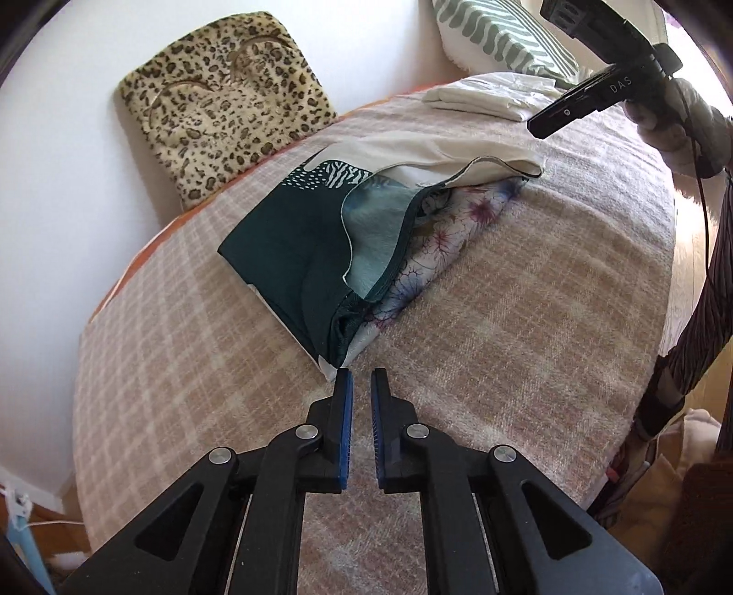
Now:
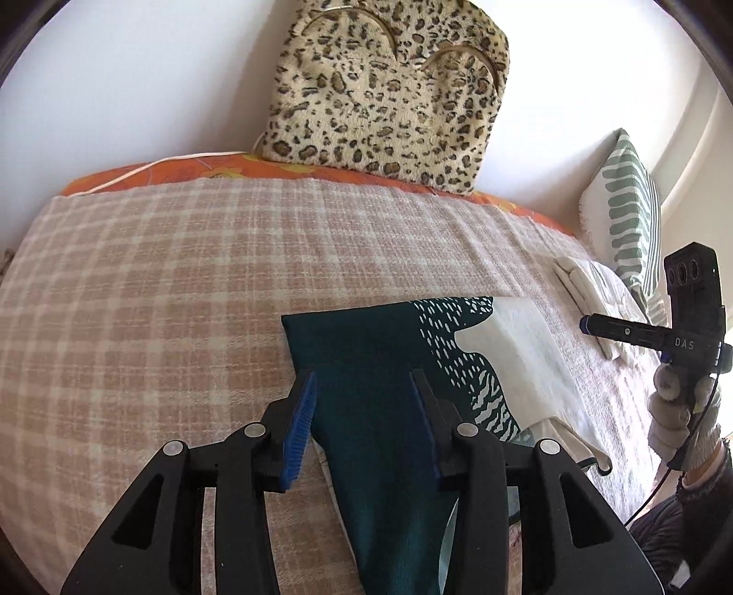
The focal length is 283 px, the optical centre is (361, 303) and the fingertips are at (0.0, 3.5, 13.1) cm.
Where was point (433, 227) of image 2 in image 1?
[307, 153]
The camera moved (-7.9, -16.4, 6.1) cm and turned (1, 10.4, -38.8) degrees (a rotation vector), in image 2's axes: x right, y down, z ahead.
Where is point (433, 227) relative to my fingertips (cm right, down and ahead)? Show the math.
In image 1: (307, 153)
Lens distortion: too large to triangulate
Depth by eye ≈ 34.4 cm
Right of the camera ≈ 9.2 cm
Down from the camera ≈ -9.8 cm
Offset = (right, down, depth) - fingertips = (9.2, -9.8, 34.4) - (0.0, 3.5, 13.1) = (9.2, -13.3, 21.3) cm
Would the fingertips close on that exact spot? no
